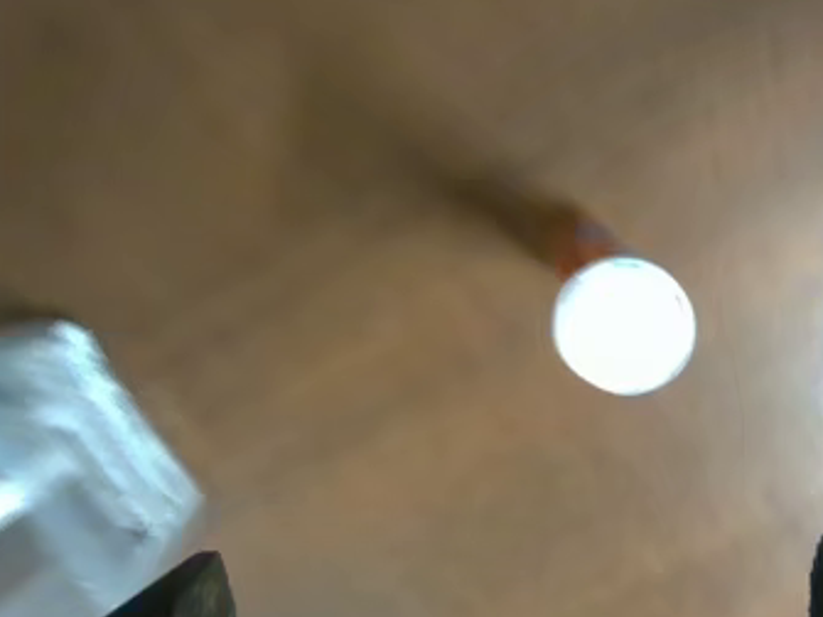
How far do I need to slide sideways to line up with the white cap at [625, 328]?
From here, 0.035 m to the right.

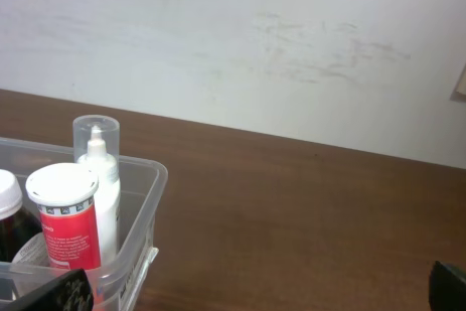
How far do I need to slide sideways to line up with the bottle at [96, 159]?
From here, 0.105 m to the left.

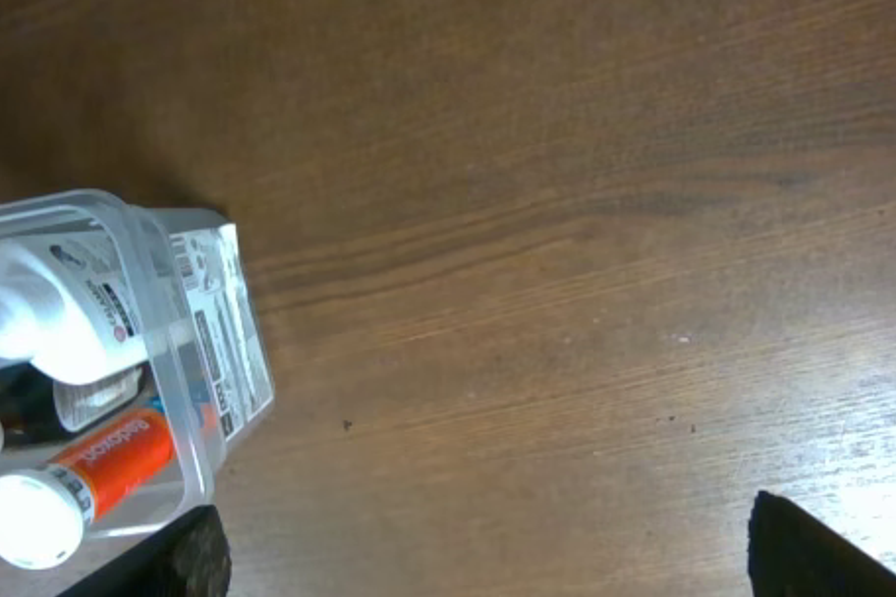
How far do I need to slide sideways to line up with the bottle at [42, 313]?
From here, 0.149 m to the left.

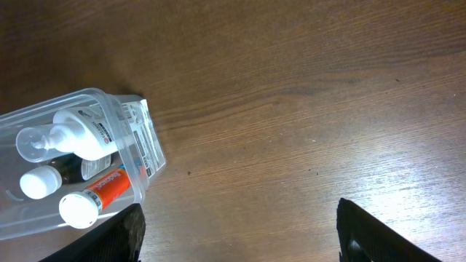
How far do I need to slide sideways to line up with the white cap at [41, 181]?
From here, 0.188 m to the left.

